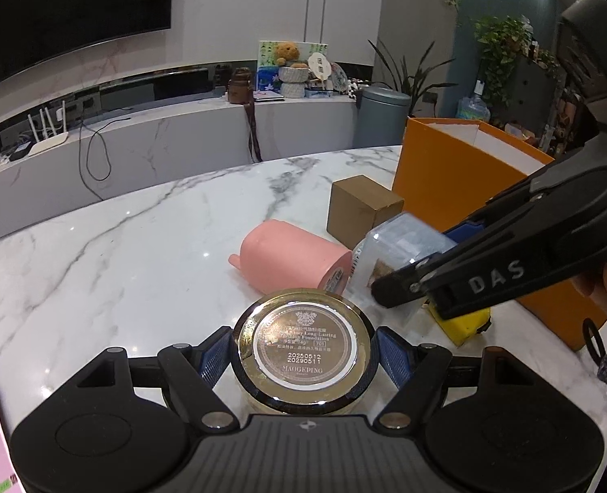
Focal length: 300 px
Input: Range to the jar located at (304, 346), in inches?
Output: 5.2 in
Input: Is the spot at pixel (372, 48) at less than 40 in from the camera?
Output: no
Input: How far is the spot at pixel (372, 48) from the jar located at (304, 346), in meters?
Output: 1.904 m
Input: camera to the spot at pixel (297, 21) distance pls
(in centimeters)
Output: 124.5 cm
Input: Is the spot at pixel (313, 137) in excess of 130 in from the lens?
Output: no
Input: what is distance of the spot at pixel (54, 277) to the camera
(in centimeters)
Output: 23.3 cm
